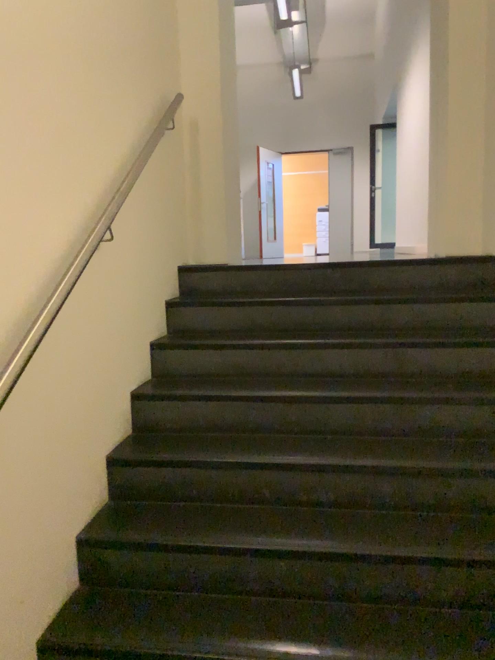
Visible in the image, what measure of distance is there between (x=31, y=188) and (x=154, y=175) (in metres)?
1.10

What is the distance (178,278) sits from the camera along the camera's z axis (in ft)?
9.54

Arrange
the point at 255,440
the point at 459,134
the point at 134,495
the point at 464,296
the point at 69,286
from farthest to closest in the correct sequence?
the point at 459,134 > the point at 464,296 > the point at 255,440 > the point at 134,495 > the point at 69,286

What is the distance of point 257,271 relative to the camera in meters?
2.92

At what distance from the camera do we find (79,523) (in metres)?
1.78

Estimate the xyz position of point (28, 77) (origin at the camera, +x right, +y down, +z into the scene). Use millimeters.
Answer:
(-591, -665, 1483)

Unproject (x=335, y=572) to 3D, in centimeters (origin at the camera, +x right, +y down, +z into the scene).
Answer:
(27, 76, 166)

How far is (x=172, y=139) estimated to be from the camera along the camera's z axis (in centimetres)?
284

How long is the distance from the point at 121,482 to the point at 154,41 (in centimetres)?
203

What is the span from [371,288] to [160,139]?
49.1 inches

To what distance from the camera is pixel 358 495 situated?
6.14ft

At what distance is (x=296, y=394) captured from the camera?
2256mm

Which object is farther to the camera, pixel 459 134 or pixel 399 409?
pixel 459 134

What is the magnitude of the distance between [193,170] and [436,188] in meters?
1.40

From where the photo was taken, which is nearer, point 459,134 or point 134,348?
point 134,348

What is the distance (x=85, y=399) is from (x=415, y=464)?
3.71 ft

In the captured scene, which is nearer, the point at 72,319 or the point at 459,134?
the point at 72,319

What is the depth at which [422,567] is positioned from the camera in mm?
1613

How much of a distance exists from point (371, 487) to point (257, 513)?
0.40 m

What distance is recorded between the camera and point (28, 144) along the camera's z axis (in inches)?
58.2

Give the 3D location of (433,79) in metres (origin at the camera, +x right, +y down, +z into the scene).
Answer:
(1.11, -1.45, 3.27)

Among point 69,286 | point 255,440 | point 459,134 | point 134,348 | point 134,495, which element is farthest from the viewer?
point 459,134

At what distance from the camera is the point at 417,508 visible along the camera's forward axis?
71.4 inches
